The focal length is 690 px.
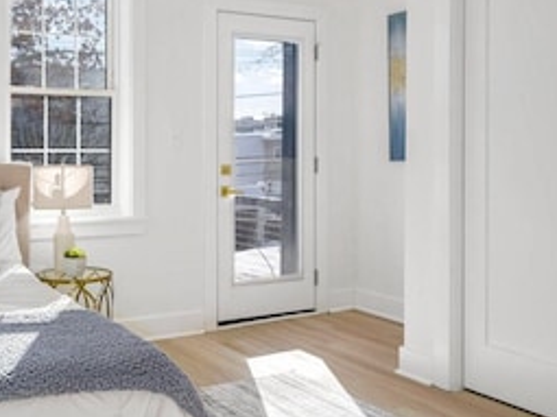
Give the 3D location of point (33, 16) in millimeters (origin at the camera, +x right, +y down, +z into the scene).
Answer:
(-1461, -1162, 3889)

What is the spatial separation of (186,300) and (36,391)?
2.76 metres

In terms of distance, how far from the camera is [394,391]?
12.2 feet

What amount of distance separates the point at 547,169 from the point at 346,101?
6.86ft

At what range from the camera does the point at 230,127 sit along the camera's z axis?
4721 mm

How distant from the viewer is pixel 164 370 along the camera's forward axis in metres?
2.06

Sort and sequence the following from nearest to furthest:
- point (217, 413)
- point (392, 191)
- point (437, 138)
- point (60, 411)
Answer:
point (60, 411) → point (217, 413) → point (437, 138) → point (392, 191)

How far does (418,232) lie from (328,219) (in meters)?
1.39

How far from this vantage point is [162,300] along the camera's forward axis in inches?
174

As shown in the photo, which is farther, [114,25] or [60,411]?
[114,25]

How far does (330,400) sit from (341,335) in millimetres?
1259

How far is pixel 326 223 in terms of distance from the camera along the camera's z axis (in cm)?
528

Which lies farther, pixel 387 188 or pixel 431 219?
pixel 387 188

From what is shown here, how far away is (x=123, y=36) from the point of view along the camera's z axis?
419 centimetres

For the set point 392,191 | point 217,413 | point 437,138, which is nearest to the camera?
point 217,413

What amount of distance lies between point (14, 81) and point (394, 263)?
9.60 ft

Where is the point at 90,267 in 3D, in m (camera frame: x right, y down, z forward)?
(-1.11, 0.35, 3.95)

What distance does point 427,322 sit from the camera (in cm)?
392

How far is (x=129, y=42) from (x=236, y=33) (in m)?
0.83

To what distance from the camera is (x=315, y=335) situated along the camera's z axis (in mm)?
4676

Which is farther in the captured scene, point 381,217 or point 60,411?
point 381,217

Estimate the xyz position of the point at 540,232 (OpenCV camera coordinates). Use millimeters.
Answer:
(1141, 100, 3513)

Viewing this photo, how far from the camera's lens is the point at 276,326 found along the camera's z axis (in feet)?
15.8
